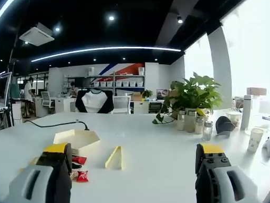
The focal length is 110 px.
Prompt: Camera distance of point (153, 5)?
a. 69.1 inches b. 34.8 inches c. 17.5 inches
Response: a

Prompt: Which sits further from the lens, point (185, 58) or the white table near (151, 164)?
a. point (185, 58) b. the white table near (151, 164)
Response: a

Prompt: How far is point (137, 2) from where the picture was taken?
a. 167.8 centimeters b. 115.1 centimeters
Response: a

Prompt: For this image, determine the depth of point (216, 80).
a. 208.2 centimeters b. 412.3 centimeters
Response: a

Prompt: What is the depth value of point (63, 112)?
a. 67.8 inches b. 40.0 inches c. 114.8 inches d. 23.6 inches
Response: b

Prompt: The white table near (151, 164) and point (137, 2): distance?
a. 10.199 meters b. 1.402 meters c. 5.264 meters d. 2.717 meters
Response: d

